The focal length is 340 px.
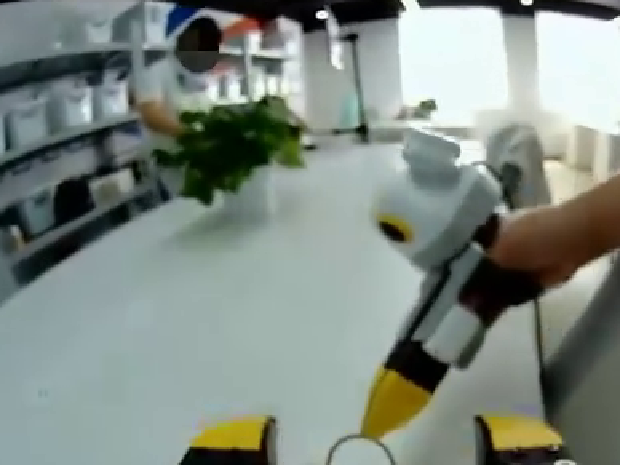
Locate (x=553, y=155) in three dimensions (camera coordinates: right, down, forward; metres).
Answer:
(3.581, -1.254, 4.061)

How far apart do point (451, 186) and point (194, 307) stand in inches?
16.79

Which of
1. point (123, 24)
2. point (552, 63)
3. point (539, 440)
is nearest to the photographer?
point (539, 440)

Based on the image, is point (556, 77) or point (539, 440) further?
point (556, 77)

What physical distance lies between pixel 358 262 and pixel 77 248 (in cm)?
252.8

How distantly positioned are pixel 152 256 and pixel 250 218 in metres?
0.27

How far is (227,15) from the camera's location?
349.3 cm

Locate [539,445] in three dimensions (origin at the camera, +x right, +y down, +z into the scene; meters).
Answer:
(0.063, 0.060, 0.066)

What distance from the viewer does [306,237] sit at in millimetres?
685

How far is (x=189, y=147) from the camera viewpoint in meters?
0.76

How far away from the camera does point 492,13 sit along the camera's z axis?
3.79m

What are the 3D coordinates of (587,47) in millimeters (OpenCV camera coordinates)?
(3901, -2946, 3225)

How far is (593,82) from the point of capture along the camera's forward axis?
11.022 feet

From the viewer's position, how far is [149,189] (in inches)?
97.44

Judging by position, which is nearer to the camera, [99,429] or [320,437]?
[320,437]

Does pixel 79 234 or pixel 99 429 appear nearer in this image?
pixel 99 429

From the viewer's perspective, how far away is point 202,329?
0.44 m

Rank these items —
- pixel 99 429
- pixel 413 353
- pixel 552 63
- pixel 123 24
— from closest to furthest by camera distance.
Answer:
pixel 413 353 → pixel 99 429 → pixel 123 24 → pixel 552 63

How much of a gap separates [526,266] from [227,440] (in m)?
0.20

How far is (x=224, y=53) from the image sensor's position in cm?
306.2

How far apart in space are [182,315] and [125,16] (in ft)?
8.72

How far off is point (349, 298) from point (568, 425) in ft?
1.03

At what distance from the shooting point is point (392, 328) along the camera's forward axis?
1.218 ft
